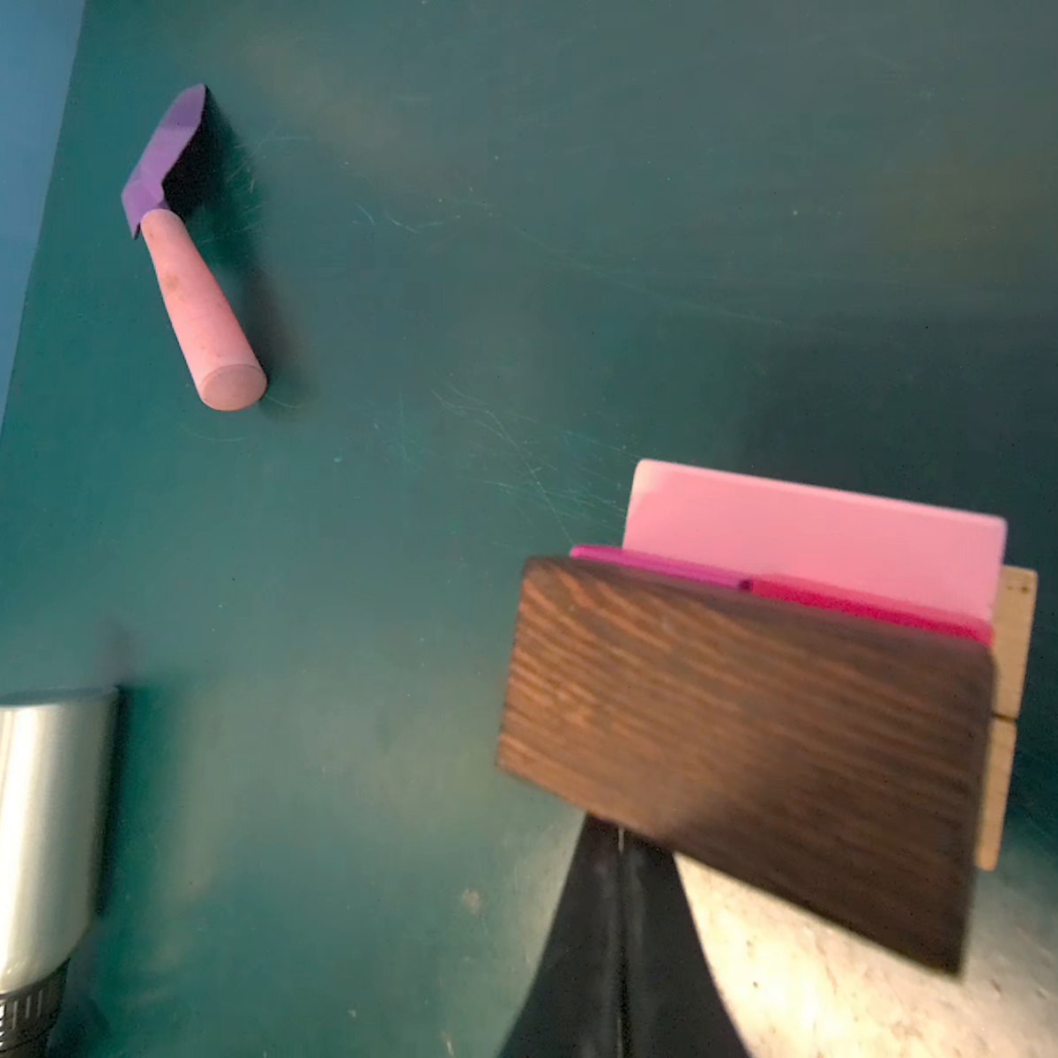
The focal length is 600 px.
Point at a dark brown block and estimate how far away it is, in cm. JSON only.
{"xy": [768, 733], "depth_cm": 7.0}
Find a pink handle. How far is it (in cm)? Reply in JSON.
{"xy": [227, 372], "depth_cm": 24.3}
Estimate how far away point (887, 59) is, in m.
0.14
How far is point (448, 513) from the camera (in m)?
0.20
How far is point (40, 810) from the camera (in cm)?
25.9
